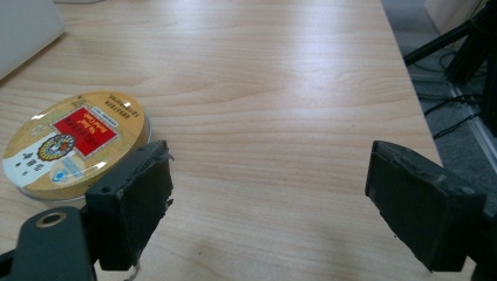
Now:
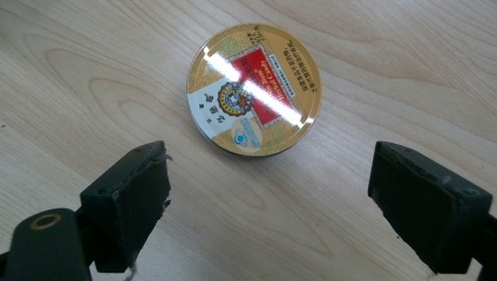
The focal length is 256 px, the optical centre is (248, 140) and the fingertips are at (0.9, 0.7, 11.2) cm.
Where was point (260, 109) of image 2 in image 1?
[83, 145]
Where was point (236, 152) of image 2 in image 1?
[52, 189]
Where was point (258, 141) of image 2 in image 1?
[80, 170]
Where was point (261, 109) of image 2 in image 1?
[84, 145]
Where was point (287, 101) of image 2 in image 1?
[111, 130]
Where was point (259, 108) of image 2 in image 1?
[82, 145]
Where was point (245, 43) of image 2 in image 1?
[69, 109]
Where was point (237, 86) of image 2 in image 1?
[59, 137]
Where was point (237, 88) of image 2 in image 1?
[59, 139]
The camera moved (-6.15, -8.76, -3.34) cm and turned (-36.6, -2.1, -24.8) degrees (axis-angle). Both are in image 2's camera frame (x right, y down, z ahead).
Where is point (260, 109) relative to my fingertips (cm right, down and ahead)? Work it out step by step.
In image 1: (83, 145)
Lens distortion: small
Corrected for the turn = (83, 145) rotated by (36.6, 2.1, 24.8) degrees = (102, -137)
Disparity in y = -137 - 109 = -246 px
Pixels from centre = -137 - 140 = -277 px
Depth = (focal length * move down - pixels from centre * move ahead) / disparity = (256 * (-8.76) - (-277) * (-3.34)) / (-246) = (-2242.56 - 925.18) / (-246) = -3167.74 / (-246) = 12.9 cm
Right of the camera = (x - centre x) * depth / focal length = (260 - 248) * 12.9 / 256 = 0.6 cm
Down from the camera = (y - centre y) * depth / focal length = (109 - 140) * 12.9 / 256 = -1.6 cm
Offset = (right, down, depth) - fingertips = (0.6, -1.6, 12.9) - (0.9, 0.7, 11.2) = (-0.3, -2.3, 1.7) cm
Between the fingers? no
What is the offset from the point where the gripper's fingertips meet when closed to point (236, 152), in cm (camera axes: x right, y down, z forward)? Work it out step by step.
In image 1: (52, 189)
Lens distortion: small
Corrected for the turn = (52, 189) rotated by (36.6, 2.1, 24.8) degrees = (64, -85)
Disparity in y = -85 - 152 = -237 px
Pixels from centre = -85 - 140 = -225 px
Depth = (focal length * move down - pixels from centre * move ahead) / disparity = (256 * (-8.76) - (-225) * (-3.34)) / (-237) = (-2242.56 - 751.5) / (-237) = -2994.06 / (-237) = 12.6 cm
Right of the camera = (x - centre x) * depth / focal length = (236 - 248) * 12.6 / 256 = -0.6 cm
Down from the camera = (y - centre y) * depth / focal length = (152 - 140) * 12.6 / 256 = 0.6 cm
Offset = (right, down, depth) - fingertips = (-0.6, 0.6, 12.6) - (0.9, 0.7, 11.2) = (-1.5, -0.1, 1.4) cm
Between the fingers? maybe
